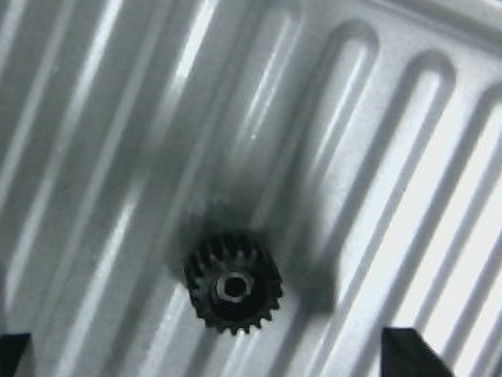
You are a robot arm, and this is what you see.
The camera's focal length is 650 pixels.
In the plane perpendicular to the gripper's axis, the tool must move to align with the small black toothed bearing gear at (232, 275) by 1 centimeter right and 2 centimeters up.
